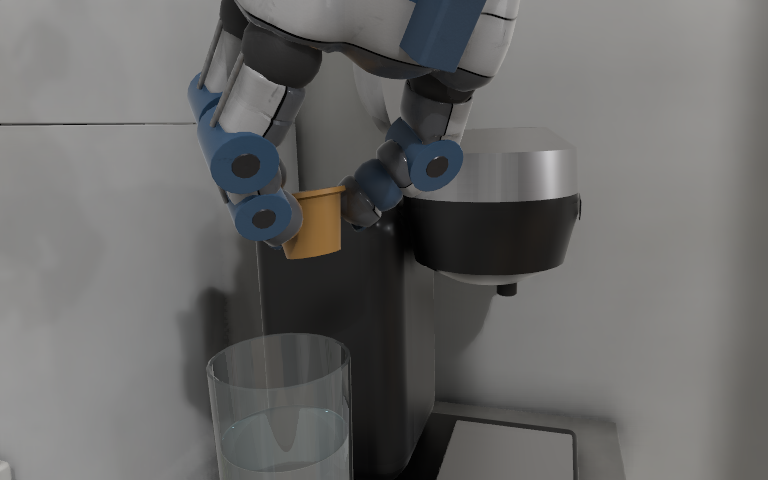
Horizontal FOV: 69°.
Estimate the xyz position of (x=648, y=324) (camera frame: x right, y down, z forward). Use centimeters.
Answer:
(26.0, 8.3, 55.4)

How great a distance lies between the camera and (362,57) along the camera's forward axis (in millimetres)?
183

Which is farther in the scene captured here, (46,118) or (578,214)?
(578,214)

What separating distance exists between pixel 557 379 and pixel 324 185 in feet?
1.069

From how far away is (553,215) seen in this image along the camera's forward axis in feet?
1.255

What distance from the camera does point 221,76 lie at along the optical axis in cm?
20.1

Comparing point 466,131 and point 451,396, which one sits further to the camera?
point 451,396

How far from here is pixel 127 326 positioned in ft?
1.268

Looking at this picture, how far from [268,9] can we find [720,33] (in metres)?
0.474

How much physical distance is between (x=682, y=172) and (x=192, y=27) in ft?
1.459

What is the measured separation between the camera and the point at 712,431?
556mm

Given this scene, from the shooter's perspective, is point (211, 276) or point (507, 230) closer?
point (507, 230)

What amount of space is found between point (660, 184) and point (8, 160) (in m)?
0.511

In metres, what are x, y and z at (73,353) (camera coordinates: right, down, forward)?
(-0.190, 0.069, 0.344)

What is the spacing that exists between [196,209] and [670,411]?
0.493m

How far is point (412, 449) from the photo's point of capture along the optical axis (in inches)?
18.14

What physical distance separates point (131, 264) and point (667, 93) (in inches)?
18.58

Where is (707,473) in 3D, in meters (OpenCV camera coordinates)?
(0.325, 0.234, 0.565)

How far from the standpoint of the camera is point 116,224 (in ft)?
1.227

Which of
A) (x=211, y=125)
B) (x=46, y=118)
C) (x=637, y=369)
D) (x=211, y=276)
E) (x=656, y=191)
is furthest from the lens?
(x=637, y=369)

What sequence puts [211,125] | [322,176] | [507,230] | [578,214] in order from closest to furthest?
[211,125] → [507,230] → [578,214] → [322,176]

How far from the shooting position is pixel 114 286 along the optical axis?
0.374 m

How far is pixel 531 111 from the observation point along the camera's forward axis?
548 millimetres
